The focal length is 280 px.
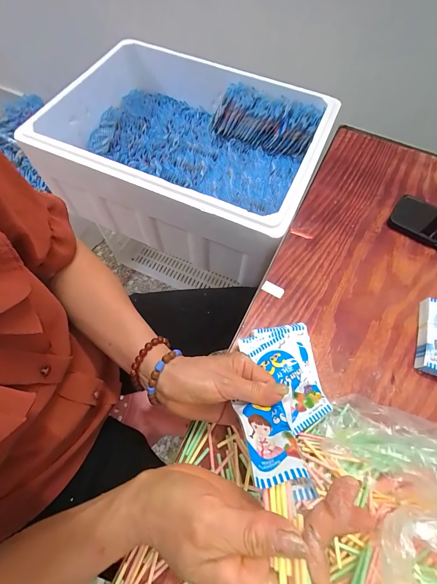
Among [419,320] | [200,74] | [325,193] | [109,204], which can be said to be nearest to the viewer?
[419,320]

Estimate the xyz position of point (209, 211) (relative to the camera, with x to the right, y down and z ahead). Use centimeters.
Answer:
(-1.5, -14.1, 48.6)

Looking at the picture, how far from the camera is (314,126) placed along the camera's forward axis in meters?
0.608

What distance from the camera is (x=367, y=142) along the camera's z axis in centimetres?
58.9

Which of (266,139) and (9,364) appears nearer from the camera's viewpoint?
(9,364)

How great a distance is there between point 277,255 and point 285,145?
0.387 meters

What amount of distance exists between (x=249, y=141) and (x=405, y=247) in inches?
18.38

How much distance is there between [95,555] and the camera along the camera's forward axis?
0.615ft

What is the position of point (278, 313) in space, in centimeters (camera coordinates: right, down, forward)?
(8.8, 3.2, 40.8)

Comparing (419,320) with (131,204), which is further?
(131,204)

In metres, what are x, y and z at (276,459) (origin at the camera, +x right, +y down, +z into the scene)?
(0.042, 0.121, 0.202)

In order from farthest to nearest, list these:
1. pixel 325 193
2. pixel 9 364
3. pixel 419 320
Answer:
pixel 325 193 → pixel 419 320 → pixel 9 364

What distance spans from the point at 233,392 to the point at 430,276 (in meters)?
0.386

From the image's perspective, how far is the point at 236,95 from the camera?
651mm

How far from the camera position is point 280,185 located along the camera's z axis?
2.169 feet

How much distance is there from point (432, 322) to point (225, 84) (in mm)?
680

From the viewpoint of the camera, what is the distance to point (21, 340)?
259mm

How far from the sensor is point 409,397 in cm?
35.7

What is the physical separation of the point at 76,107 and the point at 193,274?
651mm

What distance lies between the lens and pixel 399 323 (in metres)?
0.400

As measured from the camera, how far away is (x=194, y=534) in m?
0.163

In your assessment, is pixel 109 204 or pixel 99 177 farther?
pixel 109 204

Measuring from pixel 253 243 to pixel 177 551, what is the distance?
42.9 centimetres
